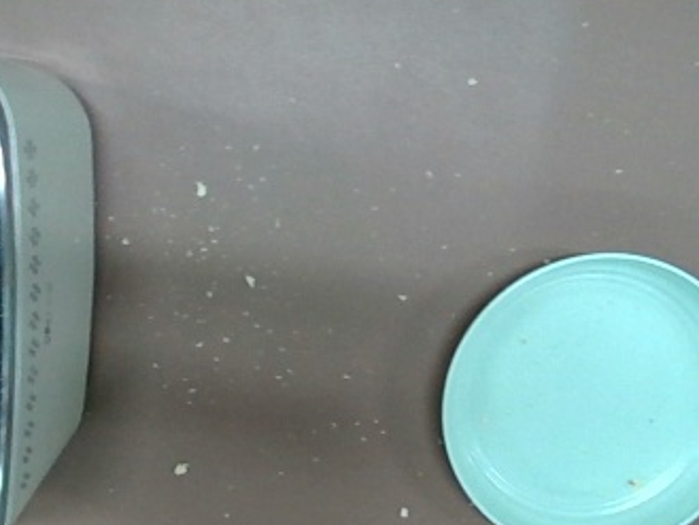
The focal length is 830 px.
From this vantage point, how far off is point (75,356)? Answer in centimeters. 46.5 cm or so.
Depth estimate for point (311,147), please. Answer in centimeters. The depth is 51.5 cm.
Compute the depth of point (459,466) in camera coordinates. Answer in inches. About 21.0 in from the camera.
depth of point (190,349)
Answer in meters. I'd say 0.526 m.
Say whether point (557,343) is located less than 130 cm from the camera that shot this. yep
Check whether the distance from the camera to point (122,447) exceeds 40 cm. yep
